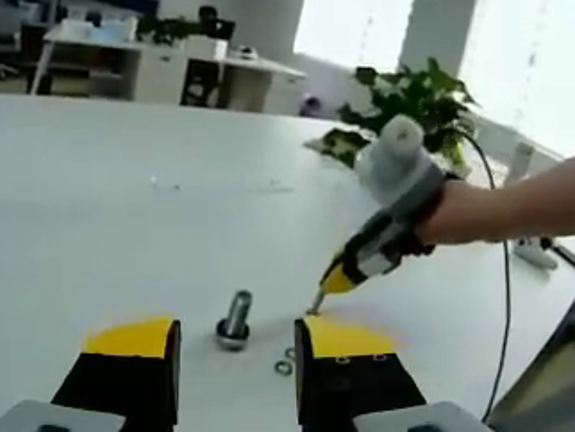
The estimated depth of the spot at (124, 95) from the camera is one hundred twenty-seven inches.
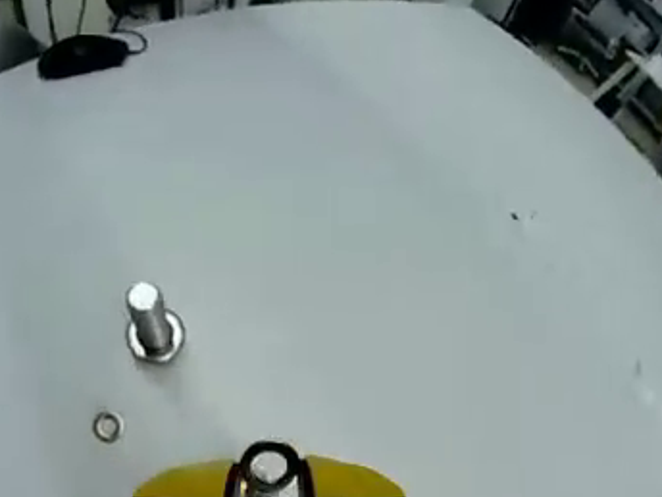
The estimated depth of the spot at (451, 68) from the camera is twenty-three inches.
